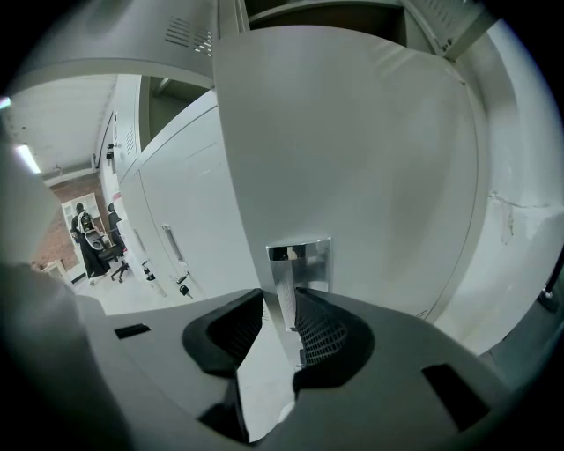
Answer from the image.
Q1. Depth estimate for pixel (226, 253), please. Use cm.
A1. 20.3 centimetres

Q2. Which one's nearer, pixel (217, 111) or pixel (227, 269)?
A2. pixel (217, 111)

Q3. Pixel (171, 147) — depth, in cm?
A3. 16.5 centimetres

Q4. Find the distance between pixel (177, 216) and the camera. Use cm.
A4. 21.4 centimetres

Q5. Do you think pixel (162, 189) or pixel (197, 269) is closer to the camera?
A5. pixel (162, 189)

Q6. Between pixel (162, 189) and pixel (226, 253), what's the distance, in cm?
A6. 18.1 centimetres

